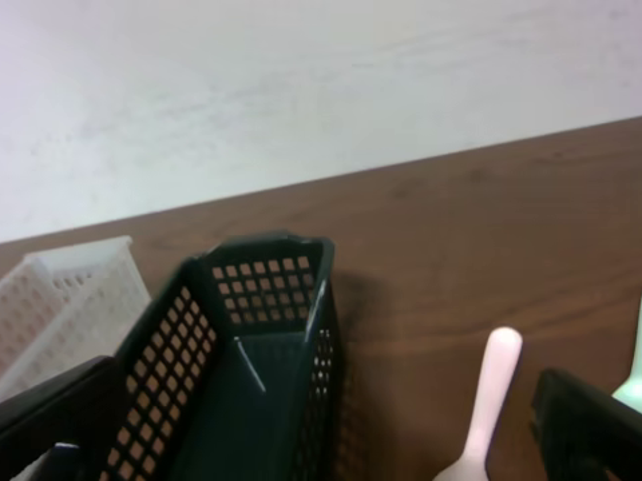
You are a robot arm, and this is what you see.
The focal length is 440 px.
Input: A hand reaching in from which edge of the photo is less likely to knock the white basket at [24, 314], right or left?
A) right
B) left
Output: A
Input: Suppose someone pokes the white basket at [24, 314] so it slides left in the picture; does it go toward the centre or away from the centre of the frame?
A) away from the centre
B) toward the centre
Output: A
